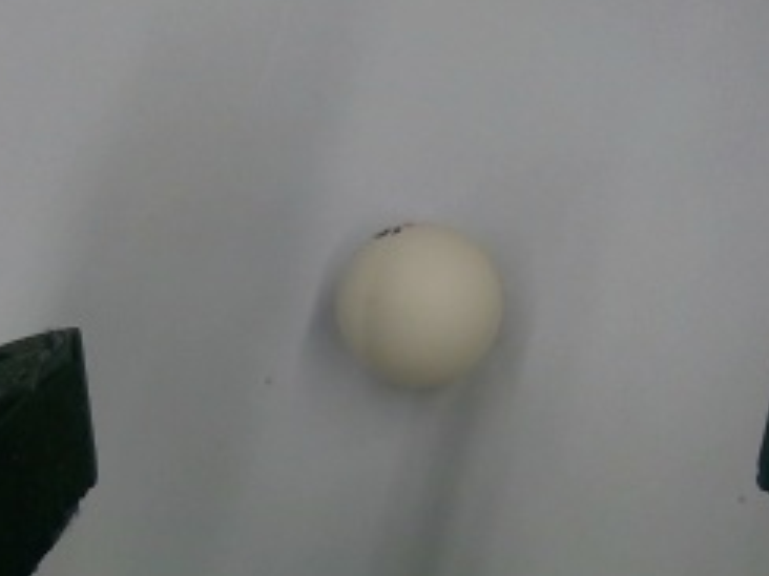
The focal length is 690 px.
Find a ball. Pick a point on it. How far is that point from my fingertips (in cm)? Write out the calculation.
Where the fingertips would meet: at (424, 354), depth: about 11.4 cm
Ball: at (420, 303), depth: about 15.4 cm
Forward = object depth - fingertip depth = 15.4 - 11.4 = 4.0 cm
Right of the fingertips: about 0.3 cm
Down from the fingertips: about -0.9 cm
Distance = sqrt(forward^2 + right^2 + down^2) = sqrt(4.0^2 + 0.3^2 + (-0.9)^2) = 4.1 cm
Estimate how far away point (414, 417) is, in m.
0.188
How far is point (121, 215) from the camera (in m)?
0.211
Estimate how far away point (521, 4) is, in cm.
20.3
